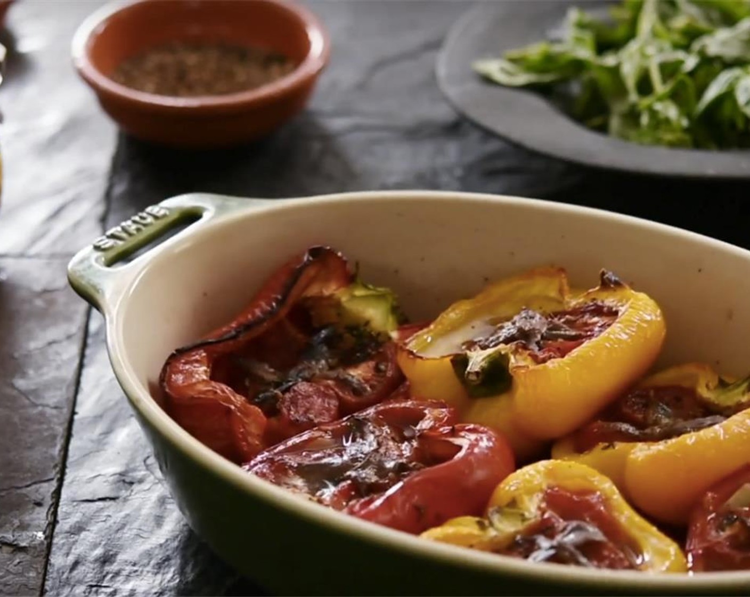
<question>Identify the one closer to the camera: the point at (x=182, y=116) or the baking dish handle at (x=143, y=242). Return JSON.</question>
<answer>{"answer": "baking dish handle at (x=143, y=242)"}</answer>
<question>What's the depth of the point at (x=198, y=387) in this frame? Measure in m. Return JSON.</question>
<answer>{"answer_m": 0.577}</answer>
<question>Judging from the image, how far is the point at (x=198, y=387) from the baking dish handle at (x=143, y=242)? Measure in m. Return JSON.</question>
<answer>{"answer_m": 0.065}</answer>
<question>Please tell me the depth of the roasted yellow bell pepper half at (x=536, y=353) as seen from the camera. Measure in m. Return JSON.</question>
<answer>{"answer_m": 0.578}</answer>
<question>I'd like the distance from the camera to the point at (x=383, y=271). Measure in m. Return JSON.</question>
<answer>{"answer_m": 0.653}</answer>
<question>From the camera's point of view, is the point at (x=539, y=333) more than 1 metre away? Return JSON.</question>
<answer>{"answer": false}</answer>
